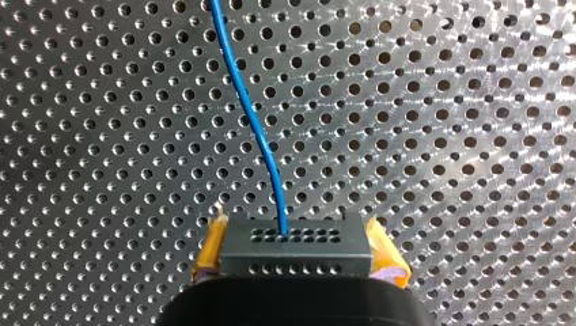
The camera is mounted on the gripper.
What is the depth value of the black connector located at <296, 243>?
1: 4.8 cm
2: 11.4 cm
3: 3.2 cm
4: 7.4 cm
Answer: 2
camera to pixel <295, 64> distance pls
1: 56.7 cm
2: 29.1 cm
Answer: 2
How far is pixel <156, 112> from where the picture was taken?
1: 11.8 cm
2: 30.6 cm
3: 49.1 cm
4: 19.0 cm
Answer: 2
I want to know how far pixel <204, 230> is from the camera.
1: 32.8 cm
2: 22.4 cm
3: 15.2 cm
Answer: 1
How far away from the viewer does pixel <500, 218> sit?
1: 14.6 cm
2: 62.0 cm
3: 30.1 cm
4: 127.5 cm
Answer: 3
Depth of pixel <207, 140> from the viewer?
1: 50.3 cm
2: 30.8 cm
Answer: 2
